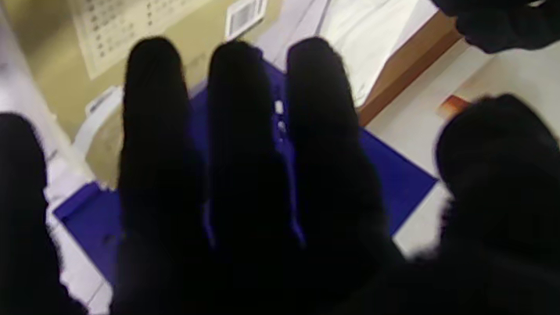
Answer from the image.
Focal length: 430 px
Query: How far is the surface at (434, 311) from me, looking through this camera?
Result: 2.2 inches
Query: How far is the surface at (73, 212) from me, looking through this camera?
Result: 8.1 inches
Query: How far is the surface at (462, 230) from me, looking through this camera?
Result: 2.8 inches
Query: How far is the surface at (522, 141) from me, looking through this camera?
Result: 3.0 inches
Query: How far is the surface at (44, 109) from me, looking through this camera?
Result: 5.9 inches
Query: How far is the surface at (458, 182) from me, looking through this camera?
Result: 3.0 inches
